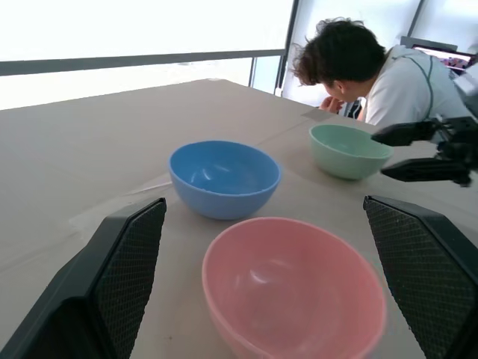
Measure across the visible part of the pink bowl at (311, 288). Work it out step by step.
Real size ≈ 12.8 cm
Endpoints: (204, 288), (381, 288)
Apparent size = 381 - 204 = 177 px
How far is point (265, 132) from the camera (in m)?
0.603
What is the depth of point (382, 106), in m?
0.873
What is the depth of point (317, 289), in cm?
25.9
